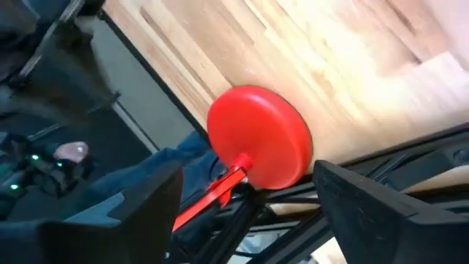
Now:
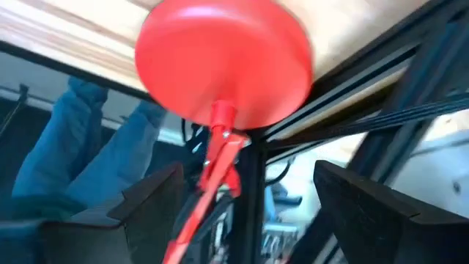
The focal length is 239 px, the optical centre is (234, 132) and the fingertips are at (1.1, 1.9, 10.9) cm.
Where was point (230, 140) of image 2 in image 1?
[237, 171]
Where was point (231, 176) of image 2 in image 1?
[226, 196]
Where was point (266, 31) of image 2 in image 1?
[288, 127]
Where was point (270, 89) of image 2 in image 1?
[277, 164]
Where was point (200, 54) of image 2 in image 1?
[247, 120]
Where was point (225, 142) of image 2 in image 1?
[233, 172]
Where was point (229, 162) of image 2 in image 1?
[230, 185]
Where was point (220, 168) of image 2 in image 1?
[223, 187]
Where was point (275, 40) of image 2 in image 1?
[291, 135]
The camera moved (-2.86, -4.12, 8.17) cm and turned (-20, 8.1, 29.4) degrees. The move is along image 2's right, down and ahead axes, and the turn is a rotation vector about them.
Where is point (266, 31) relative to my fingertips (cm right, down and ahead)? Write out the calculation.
Same point in image 1: (288, 127)
Lens distortion: small
Corrected for the turn = (288, 127) rotated by (20, -8.1, -29.4) degrees = (226, 24)
Parallax in x = 226 - 266 = -40 px
Pixels from centre = 226 - 234 = -8 px
Depth = (focal length * move right - pixels from centre * move ahead) / parallax = (239 * (-2.86) - (-8) * 8.17) / (-40) = (-683.54 - (-65.36)) / (-40) = -618.18 / (-40) = 15.5 cm
Right of the camera = (x - centre x) * depth / focal length = (266 - 234) * 15.5 / 239 = 2.1 cm
Down from the camera = (y - centre y) * depth / focal length = (31 - 132) * 15.5 / 239 = -6.6 cm
Offset = (right, down, depth) - fingertips = (2.1, -6.6, 15.5) - (1.1, 1.9, 10.9) = (1.0, -8.5, 4.6) cm
Would closing now pinch that exact spot? no
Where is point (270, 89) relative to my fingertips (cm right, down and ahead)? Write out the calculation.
Same point in image 1: (277, 164)
Lens distortion: small
Corrected for the turn = (277, 164) rotated by (20, -8.1, -29.4) degrees = (233, 66)
Parallax in x = 233 - 270 = -37 px
Pixels from centre = 233 - 234 = -1 px
Depth = (focal length * move right - pixels from centre * move ahead) / parallax = (239 * (-2.86) - (-1) * 8.17) / (-37) = (-683.54 - (-8.17)) / (-37) = -675.37 / (-37) = 18.3 cm
Right of the camera = (x - centre x) * depth / focal length = (270 - 234) * 18.3 / 239 = 2.8 cm
Down from the camera = (y - centre y) * depth / focal length = (89 - 132) * 18.3 / 239 = -3.3 cm
Offset = (right, down, depth) - fingertips = (2.8, -3.3, 18.3) - (1.1, 1.9, 10.9) = (1.7, -5.2, 7.4) cm
Would closing now pinch that exact spot? no
